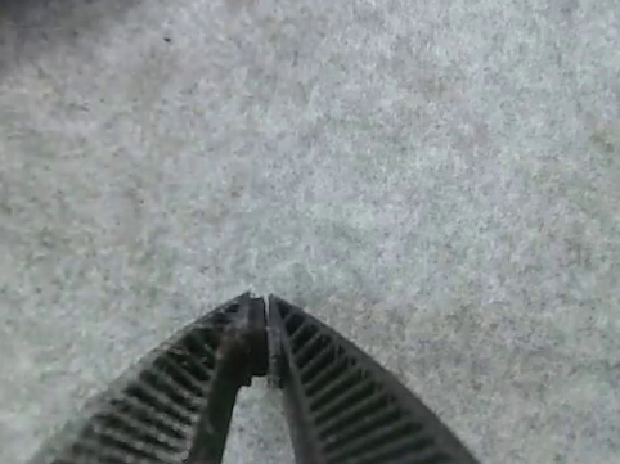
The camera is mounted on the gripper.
Is pixel (412, 172) at less than 300 millimetres from the camera? -> Yes
How far is it from pixel (508, 201) over to pixel (412, 172)? Answer in a sentence. -> I'd say 25 millimetres.
Kindly provide the distance between pixel (200, 261) and pixel (446, 30). Tell me briefly. -> approx 83 millimetres
Estimate the true distance between pixel (363, 27) and pixel (191, 305). Answer in a sentence. -> I'd say 79 millimetres.
Find the depth of pixel (301, 212). Tell me briefly. -> Approximately 139 millimetres.
the depth at pixel (191, 305)? Tell me briefly. -> Somewhere near 135 millimetres.
How far is pixel (446, 30) from where the picture was taken? Tell me briefly. -> Roughly 147 millimetres.
